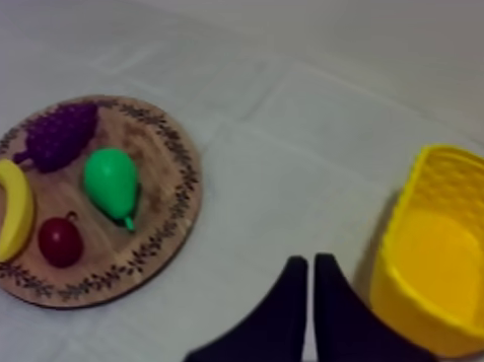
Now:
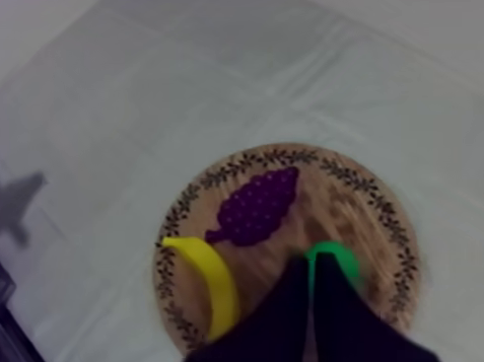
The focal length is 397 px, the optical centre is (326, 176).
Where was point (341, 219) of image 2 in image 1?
[132, 148]
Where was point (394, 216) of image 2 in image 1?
[178, 141]
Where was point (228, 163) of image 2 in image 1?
[46, 112]
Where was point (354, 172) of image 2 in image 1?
[147, 111]
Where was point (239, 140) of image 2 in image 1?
[59, 97]
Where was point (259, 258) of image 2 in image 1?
[58, 181]
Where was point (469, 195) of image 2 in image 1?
[257, 128]
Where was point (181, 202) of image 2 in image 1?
[2, 141]
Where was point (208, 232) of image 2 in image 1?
[16, 154]
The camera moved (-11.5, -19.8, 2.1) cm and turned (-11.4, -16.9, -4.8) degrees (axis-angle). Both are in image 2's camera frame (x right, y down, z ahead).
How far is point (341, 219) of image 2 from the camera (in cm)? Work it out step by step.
Match in image 1: (132, 148)
Lens distortion: too large to triangulate
Depth by eye ≈ 46.9 cm
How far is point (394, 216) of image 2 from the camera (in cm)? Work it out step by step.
Match in image 1: (178, 141)
Lens distortion: too large to triangulate
Depth by eye ≈ 46.5 cm
